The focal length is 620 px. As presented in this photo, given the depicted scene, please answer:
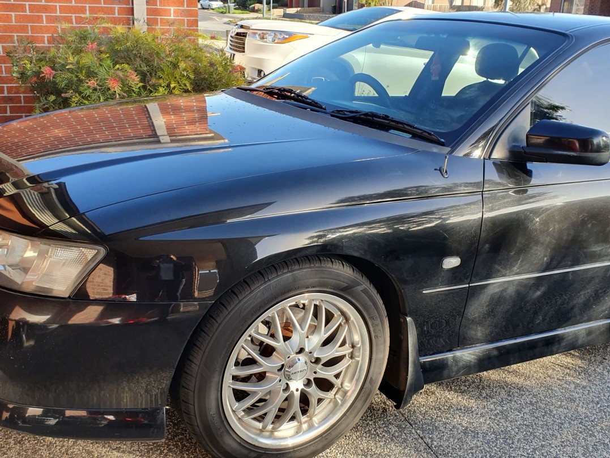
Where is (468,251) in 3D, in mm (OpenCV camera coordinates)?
(654, 89, 2476)

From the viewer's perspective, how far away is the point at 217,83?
505 centimetres

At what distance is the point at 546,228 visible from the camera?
2632mm

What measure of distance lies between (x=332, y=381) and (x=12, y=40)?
461cm

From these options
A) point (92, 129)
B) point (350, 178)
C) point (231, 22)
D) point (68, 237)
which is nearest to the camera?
point (68, 237)

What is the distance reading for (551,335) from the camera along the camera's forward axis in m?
2.86

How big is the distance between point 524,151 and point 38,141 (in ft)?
6.66

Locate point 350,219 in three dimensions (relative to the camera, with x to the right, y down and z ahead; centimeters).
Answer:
(16, -4, 222)

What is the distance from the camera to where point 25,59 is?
4.81m

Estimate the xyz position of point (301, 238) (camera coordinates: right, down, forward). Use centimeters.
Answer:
(-1, 3, 211)

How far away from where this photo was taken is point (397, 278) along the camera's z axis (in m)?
2.36

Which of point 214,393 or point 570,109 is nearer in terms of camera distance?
point 214,393

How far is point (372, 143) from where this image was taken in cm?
259

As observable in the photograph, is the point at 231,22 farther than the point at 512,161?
Yes

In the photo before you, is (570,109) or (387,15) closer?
(570,109)

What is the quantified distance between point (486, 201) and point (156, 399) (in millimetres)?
1470

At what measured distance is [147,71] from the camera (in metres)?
4.79

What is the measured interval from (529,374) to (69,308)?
2299mm

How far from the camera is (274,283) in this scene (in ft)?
6.86

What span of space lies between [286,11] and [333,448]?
167ft

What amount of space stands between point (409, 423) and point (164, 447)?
3.36ft

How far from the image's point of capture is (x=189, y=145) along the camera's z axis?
2.46 m

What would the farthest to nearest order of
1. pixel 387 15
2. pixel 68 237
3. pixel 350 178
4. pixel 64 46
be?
1. pixel 387 15
2. pixel 64 46
3. pixel 350 178
4. pixel 68 237
